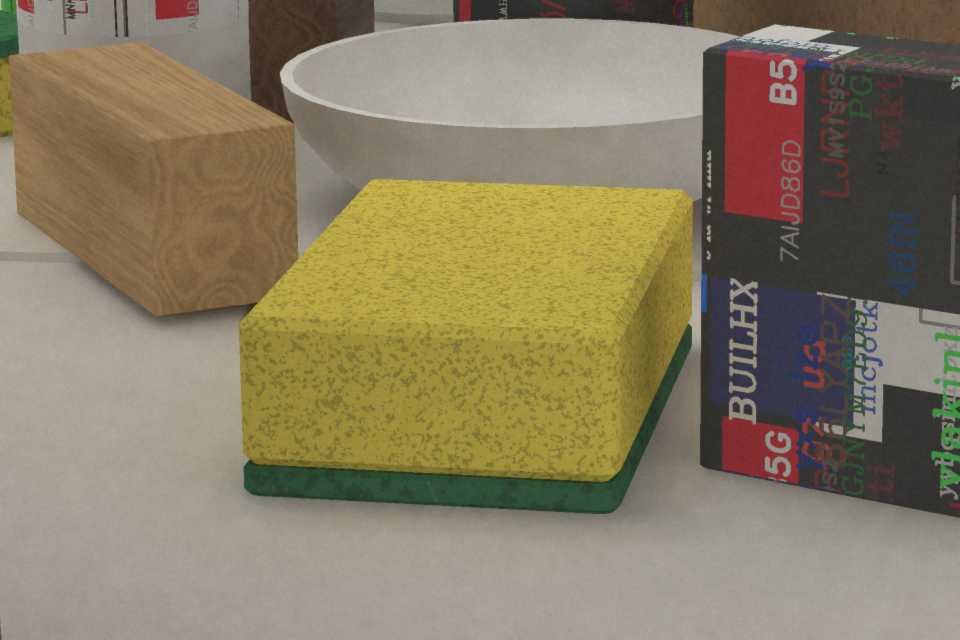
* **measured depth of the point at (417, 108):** 86.3cm
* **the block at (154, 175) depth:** 72.8cm
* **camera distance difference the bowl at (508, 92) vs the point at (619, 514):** 25.8cm
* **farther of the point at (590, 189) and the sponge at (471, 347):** the point at (590, 189)
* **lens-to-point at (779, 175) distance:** 61.4cm
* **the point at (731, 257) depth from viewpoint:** 62.4cm
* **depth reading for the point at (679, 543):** 60.0cm
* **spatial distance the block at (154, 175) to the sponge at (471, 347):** 14.2cm
